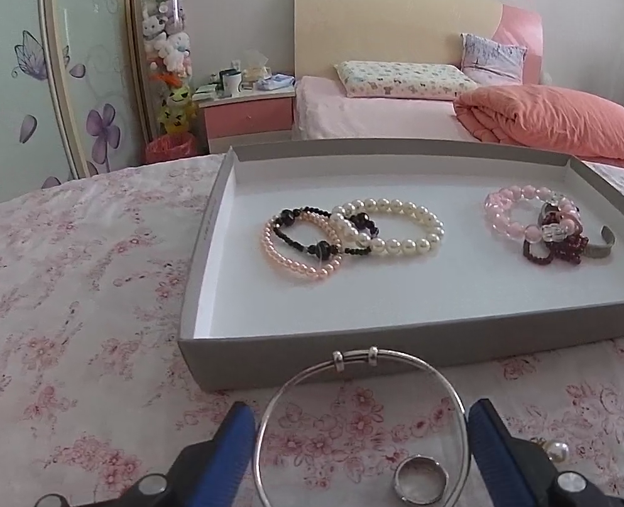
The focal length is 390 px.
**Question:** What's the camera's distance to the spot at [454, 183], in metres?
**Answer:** 0.307 metres

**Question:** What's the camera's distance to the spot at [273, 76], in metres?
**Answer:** 1.888 metres

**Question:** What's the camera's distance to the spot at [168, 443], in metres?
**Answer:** 0.141 metres

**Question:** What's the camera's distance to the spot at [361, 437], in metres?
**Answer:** 0.141 metres

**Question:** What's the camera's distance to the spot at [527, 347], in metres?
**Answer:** 0.160 metres

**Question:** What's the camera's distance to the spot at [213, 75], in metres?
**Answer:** 1.966 metres

